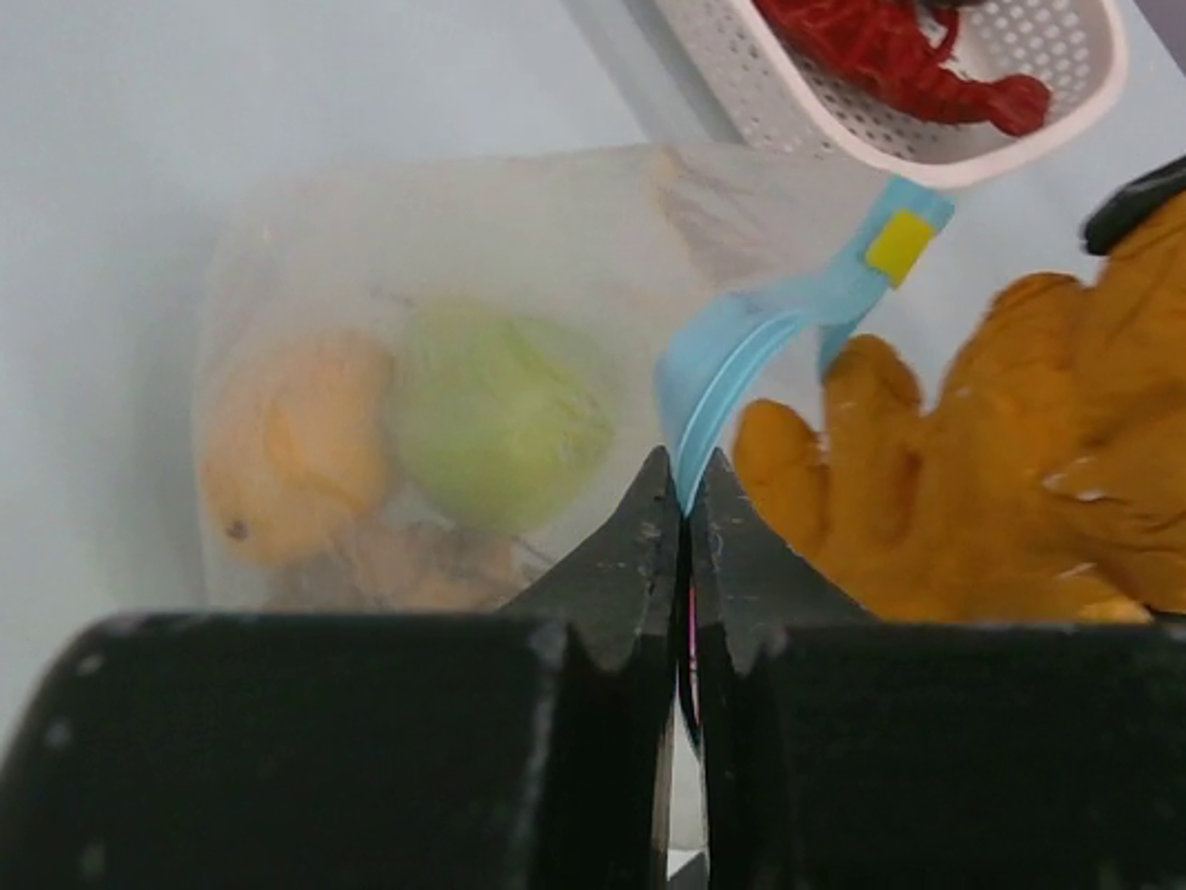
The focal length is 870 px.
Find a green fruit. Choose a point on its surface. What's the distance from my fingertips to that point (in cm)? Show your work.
Where the fingertips would meet: pixel (684, 466), depth ~ 14.9 cm
Green fruit: pixel (501, 428), depth ~ 31.5 cm
Ahead = object depth - fingertip depth = 31.5 - 14.9 = 16.6 cm
Right of the fingertips ~ -6.8 cm
Down from the fingertips ~ 0.6 cm
Total distance = sqrt(ahead**2 + right**2 + down**2) = sqrt(16.6**2 + (-6.8)**2 + 0.6**2) = 17.9 cm
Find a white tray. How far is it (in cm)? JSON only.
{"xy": [1051, 27], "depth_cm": 50.4}
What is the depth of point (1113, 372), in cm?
14.5
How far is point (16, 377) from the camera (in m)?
0.32
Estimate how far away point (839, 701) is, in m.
0.03
